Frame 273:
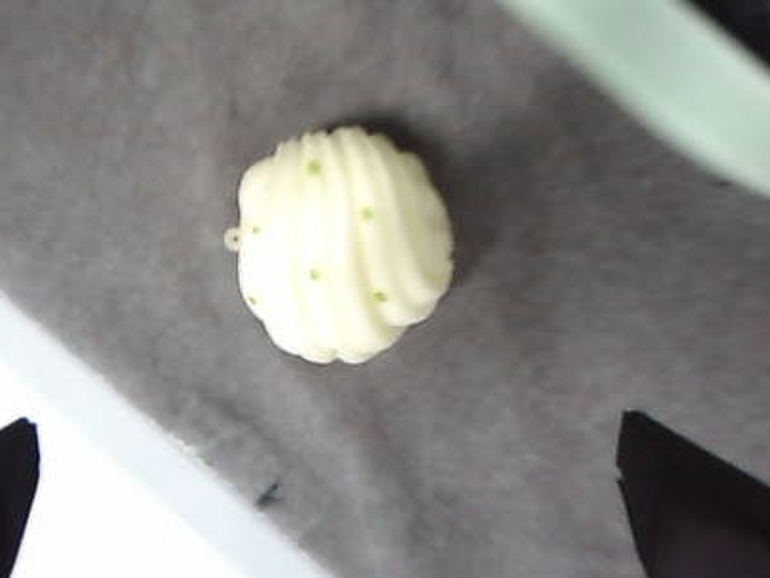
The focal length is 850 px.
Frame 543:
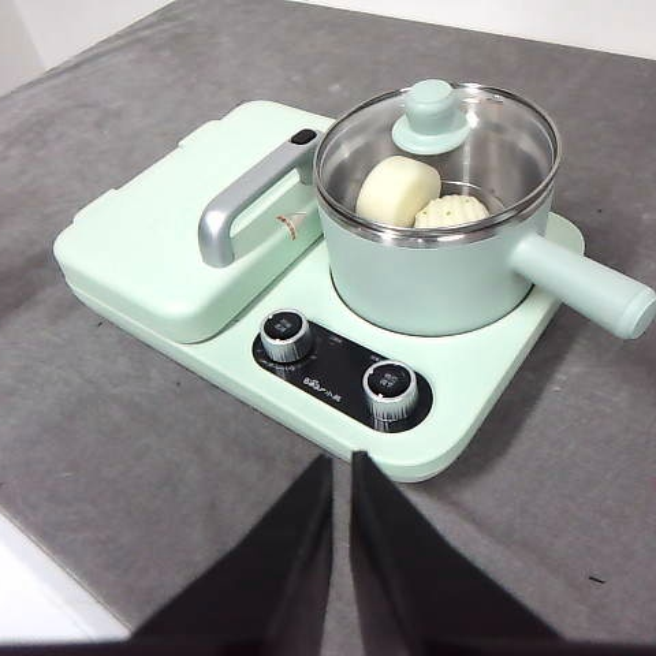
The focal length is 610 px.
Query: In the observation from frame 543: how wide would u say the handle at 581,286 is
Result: 2.8 cm
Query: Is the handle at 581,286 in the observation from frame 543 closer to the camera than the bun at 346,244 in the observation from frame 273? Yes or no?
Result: no
